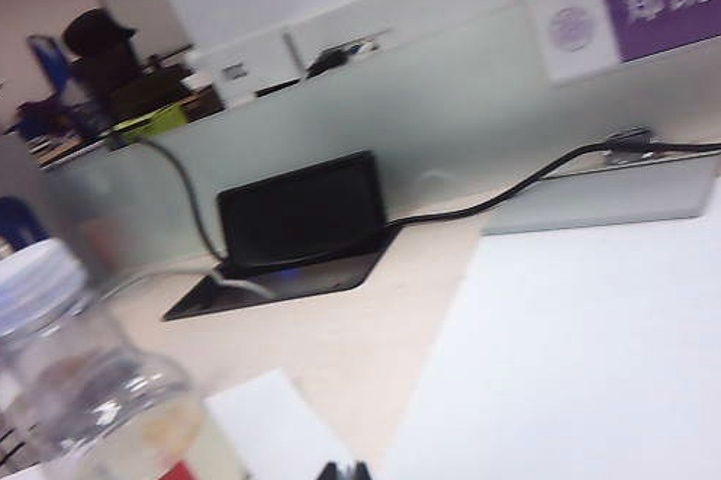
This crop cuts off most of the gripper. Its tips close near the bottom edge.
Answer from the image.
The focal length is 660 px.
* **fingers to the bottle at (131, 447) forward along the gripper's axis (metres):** 0.10
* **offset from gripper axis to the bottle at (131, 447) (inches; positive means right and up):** [-4, -5]
